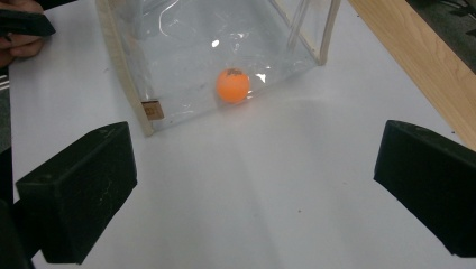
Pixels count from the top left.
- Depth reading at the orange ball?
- 0.280m
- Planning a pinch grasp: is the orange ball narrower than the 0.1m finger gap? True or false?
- true
